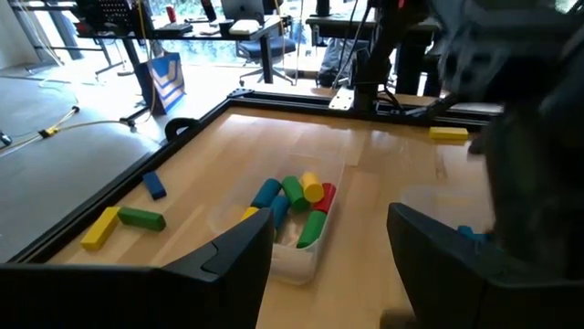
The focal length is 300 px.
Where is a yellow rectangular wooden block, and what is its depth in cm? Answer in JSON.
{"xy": [441, 132], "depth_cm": 63.2}
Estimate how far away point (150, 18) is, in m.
2.091
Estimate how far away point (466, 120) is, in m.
0.667
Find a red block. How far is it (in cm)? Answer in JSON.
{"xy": [321, 206], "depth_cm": 43.7}
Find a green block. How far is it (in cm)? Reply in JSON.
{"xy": [134, 217], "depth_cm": 46.0}
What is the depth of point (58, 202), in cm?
190.3
